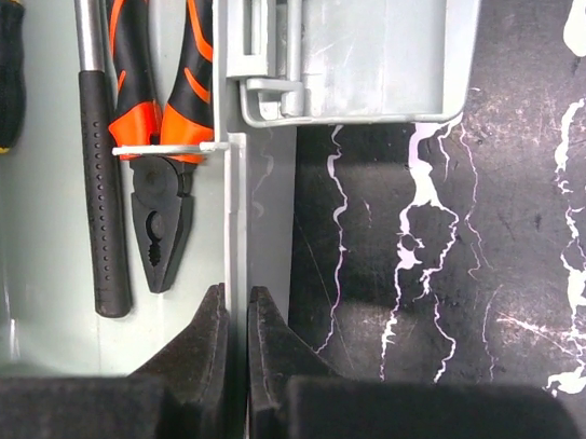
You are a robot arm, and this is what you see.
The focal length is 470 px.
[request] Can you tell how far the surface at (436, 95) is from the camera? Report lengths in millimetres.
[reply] About 111 mm
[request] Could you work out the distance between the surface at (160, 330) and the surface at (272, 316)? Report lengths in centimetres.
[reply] About 14.9 cm
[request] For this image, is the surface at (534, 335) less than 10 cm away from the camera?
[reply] No
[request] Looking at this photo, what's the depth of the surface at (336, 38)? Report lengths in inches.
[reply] About 4.6 in
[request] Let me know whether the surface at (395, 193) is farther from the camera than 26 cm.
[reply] No
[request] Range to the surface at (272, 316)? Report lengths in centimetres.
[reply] About 11.3 cm
